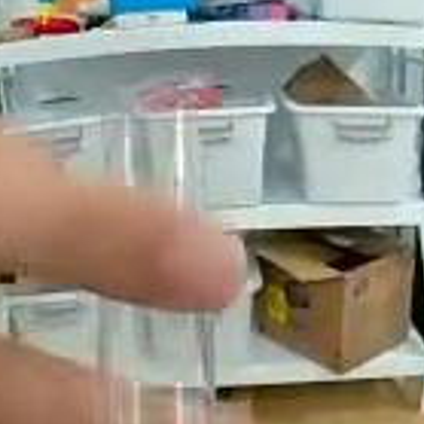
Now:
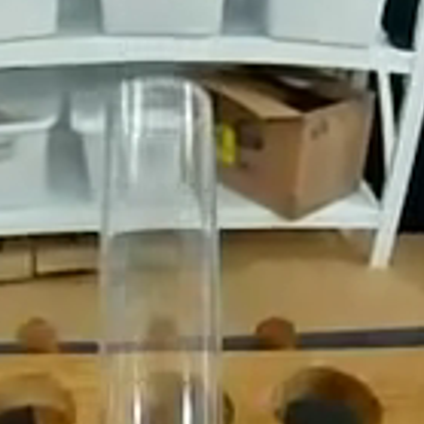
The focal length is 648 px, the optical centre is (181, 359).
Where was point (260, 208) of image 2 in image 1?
[311, 363]
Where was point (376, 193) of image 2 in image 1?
out of view
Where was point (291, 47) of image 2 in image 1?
[328, 210]
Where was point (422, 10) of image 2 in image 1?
out of view
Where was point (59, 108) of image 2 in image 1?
hidden
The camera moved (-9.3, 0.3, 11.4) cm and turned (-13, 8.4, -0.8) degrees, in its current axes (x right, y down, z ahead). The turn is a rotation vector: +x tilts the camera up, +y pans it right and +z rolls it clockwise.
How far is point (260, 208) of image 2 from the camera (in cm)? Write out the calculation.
Match in image 1: (311, 363)
Lens distortion: small
Corrected for the turn = (311, 363) rotated by (13, -8.4, 0.8) degrees = (217, 216)
Shift in x = 217 - 260 = -43 px
Pixels from centre = 217 - 181 = 36 px
Depth = (focal length × move right - pixels from centre × move ahead) / shift = (648 × (-9.3) - 36 × 11.4) / (-43) = (-6026.4 - 410.4) / (-43) = -6436.8 / (-43) = 149.7 cm
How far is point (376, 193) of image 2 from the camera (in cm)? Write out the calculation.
Match in image 1: out of view, so can't triangulate
Depth ≈ 167.6 cm
